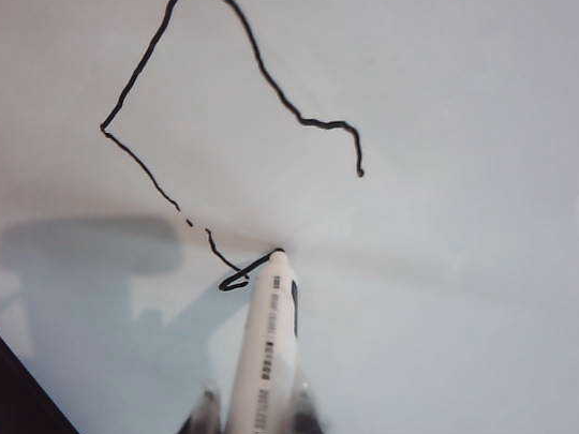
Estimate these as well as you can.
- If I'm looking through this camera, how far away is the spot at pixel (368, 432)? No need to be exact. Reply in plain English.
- Depth: 20 cm.
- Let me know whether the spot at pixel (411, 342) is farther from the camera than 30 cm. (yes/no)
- No.
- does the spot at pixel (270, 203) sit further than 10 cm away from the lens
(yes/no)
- Yes.
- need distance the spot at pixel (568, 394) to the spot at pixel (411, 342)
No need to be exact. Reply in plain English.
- Roughly 5 cm in a straight line.
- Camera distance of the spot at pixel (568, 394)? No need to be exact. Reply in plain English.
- Looks like 16 cm.
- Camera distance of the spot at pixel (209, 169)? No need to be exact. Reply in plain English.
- 19 cm from the camera.
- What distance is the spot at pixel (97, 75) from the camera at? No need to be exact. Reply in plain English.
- The depth is 19 cm.
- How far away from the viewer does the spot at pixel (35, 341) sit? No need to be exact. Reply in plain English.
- 29 cm or so.
